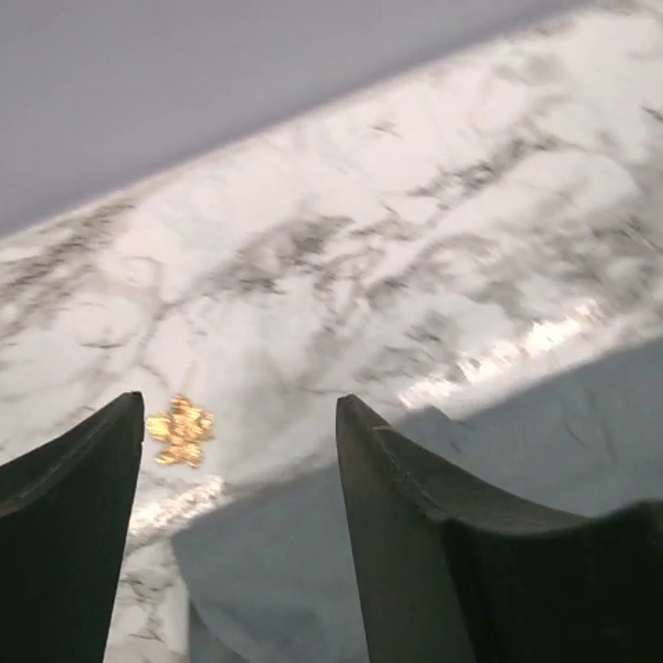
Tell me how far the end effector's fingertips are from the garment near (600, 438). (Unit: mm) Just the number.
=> 261
